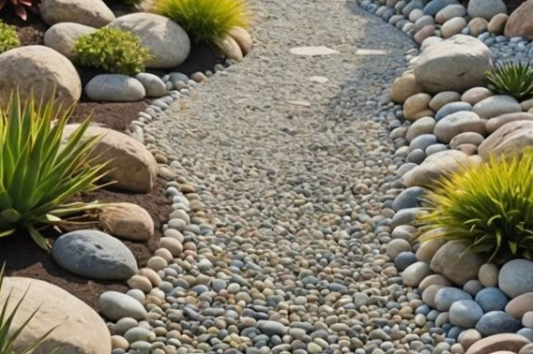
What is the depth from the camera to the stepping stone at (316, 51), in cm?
828.1
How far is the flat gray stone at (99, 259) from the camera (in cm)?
480.5
